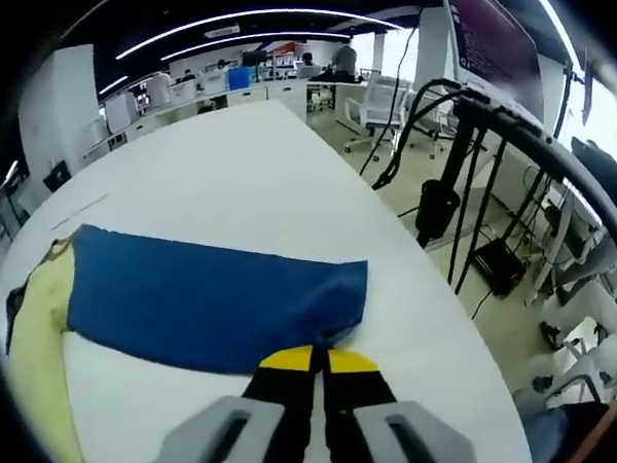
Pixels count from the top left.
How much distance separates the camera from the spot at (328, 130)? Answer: About 2.808 metres.
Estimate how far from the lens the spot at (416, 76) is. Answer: About 2.903 metres.
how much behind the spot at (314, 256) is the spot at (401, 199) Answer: About 1.442 metres.
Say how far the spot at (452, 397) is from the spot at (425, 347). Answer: About 0.043 metres.
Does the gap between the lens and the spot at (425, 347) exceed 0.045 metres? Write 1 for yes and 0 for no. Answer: 1
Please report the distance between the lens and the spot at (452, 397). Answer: About 0.081 metres.
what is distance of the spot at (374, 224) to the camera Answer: About 0.199 metres.
